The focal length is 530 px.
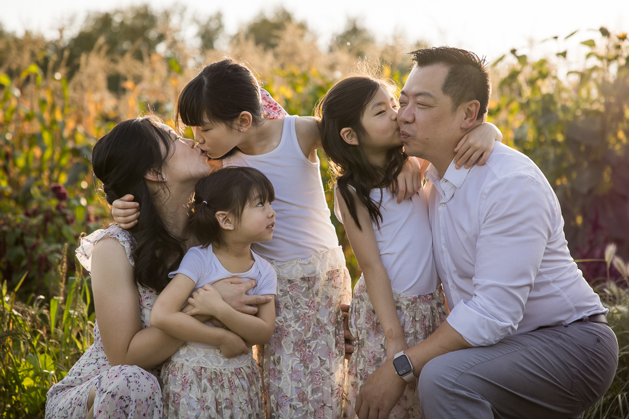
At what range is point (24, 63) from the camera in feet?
21.3

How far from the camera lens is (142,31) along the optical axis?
24.5m

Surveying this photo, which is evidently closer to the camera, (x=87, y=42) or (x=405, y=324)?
(x=405, y=324)

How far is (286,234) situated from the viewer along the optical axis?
2.65 m

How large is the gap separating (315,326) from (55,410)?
1.19 meters

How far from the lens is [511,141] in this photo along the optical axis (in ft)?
16.5

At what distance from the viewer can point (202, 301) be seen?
7.23 ft

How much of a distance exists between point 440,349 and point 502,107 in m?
3.68

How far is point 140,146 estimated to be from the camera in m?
2.39

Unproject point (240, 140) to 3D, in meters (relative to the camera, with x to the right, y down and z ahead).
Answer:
(-0.37, -0.35, 2.63)

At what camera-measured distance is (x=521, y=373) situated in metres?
2.12

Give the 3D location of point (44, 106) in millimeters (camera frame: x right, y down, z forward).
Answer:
(-2909, -1114, 5660)

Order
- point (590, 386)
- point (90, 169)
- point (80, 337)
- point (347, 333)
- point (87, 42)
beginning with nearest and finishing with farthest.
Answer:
point (590, 386)
point (347, 333)
point (80, 337)
point (90, 169)
point (87, 42)

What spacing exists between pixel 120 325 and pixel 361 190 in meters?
1.22

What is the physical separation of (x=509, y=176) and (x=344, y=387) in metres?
1.34

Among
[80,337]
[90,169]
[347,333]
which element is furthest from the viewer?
[90,169]

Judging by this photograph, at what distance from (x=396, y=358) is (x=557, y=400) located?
0.68 metres

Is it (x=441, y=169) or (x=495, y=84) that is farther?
(x=495, y=84)

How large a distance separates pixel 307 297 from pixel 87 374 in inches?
41.5

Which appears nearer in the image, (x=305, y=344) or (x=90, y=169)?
(x=305, y=344)

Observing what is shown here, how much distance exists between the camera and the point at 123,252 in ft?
7.48

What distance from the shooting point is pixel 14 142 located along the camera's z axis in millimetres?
5809

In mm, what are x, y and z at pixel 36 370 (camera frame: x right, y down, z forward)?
(-1489, 862, 2812)
